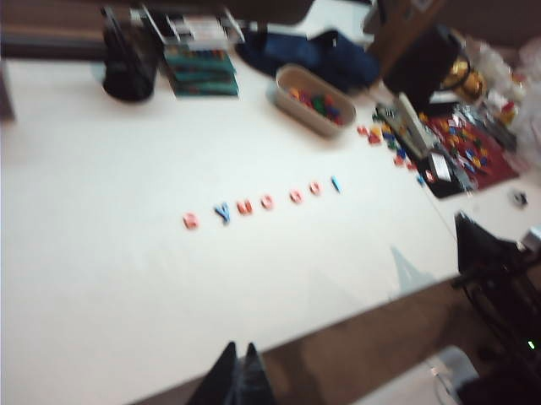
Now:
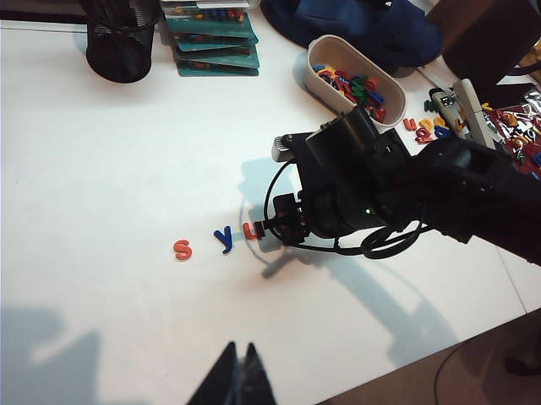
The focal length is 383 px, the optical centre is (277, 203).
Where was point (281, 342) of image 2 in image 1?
[276, 290]
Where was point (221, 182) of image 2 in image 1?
[216, 174]
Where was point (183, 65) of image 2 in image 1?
[179, 90]
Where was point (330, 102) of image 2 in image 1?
[298, 115]
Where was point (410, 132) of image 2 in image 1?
[363, 138]
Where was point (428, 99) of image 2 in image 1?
[374, 113]
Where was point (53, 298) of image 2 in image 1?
[93, 257]
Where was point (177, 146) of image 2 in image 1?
[179, 148]
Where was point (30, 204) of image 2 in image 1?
[69, 190]
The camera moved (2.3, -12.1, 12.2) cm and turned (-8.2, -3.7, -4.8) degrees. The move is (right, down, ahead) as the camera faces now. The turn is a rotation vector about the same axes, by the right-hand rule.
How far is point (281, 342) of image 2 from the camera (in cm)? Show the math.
Match in image 1: (276, 290)
Lens distortion: small
Corrected for the turn = (276, 290) rotated by (8.2, 3.7, 4.8) degrees = (296, 235)
Shift in y = 235 - 342 = -107 px
Pixels from centre = 235 - 203 = 32 px
Depth = (focal length * move down - pixels from centre * move ahead) / shift = (383 * (-12.1) - 32 * 12.2) / (-107) = (-4634.3 - 390.4) / (-107) = -5024.7 / (-107) = 47.0 cm
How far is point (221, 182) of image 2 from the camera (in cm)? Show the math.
Match in image 1: (216, 174)
Lens distortion: small
Corrected for the turn = (216, 174) rotated by (8.2, 3.7, 4.8) degrees = (245, 114)
Shift in y = 114 - 182 = -68 px
Pixels from centre = 114 - 203 = -89 px
Depth = (focal length * move down - pixels from centre * move ahead) / shift = (383 * (-12.1) - (-89) * 12.2) / (-68) = (-4634.3 - (-1085.8)) / (-68) = -3548.5 / (-68) = 52.2 cm
